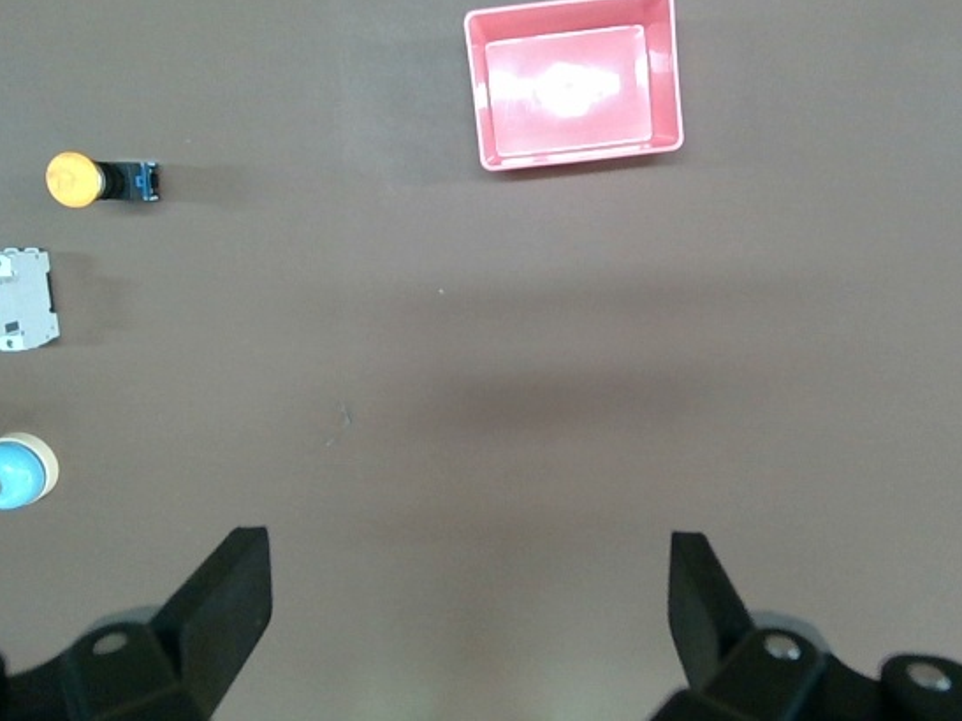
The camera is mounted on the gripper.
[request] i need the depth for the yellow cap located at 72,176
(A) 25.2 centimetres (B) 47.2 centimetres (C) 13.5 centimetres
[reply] B
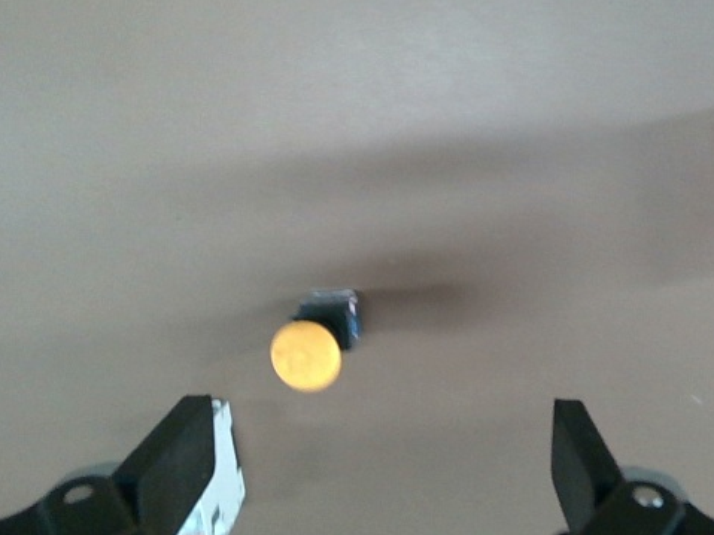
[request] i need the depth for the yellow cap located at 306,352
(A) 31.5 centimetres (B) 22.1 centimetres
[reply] A
